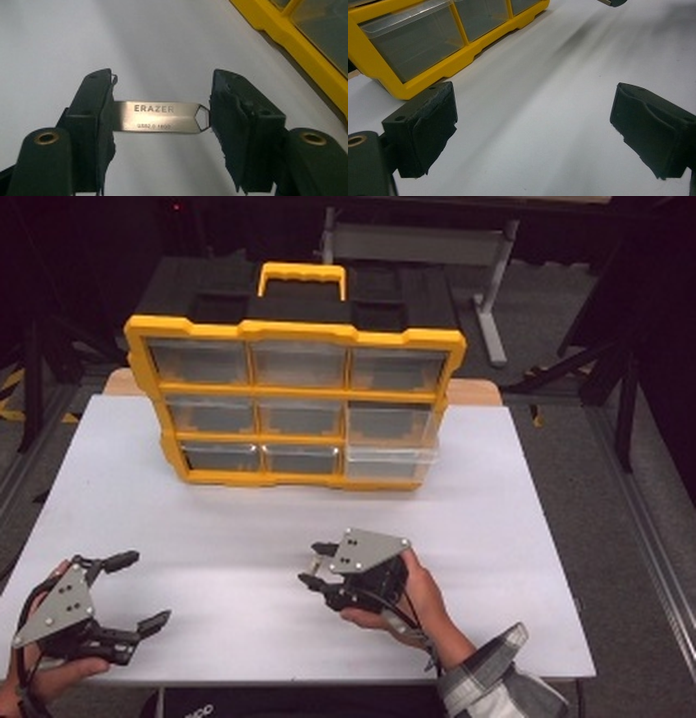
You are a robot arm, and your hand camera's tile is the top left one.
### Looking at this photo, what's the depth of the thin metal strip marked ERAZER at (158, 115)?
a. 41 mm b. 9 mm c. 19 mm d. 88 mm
d

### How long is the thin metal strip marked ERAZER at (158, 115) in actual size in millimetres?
30 mm

